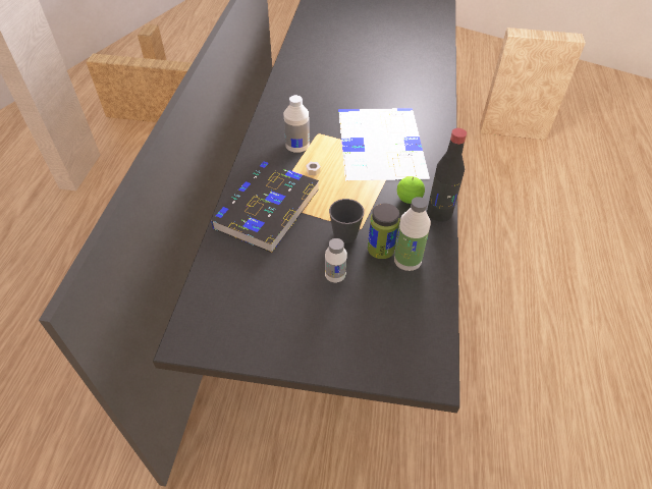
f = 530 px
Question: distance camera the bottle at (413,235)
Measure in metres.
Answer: 1.05 m.

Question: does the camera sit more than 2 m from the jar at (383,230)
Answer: No.

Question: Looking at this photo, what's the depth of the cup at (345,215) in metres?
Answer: 1.19 m.

